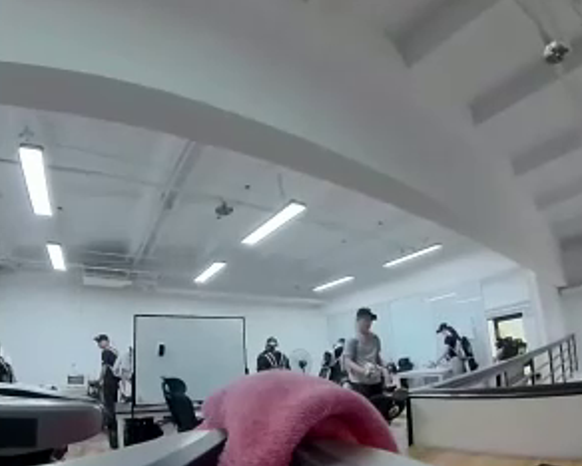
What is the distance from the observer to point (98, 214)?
4029 millimetres

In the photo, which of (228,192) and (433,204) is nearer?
(433,204)

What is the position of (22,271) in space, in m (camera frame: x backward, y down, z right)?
(-4.626, 0.559, -5.285)

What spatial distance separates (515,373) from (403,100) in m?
2.76

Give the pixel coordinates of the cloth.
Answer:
(268,449)

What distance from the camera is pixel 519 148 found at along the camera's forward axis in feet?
12.78

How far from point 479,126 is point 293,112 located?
10.615 ft

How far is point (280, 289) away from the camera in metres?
6.67

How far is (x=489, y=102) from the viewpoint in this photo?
323.0 cm

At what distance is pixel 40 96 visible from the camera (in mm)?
913

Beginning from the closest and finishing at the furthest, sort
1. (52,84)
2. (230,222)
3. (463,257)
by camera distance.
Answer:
(52,84) < (230,222) < (463,257)

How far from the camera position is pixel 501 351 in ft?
17.50

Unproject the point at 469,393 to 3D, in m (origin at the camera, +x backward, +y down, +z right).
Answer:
(-1.140, 0.684, 0.824)

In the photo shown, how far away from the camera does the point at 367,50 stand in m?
2.35

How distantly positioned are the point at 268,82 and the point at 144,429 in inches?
136.90

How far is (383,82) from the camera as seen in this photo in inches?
88.06

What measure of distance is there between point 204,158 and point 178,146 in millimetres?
449

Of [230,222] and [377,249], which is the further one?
[377,249]
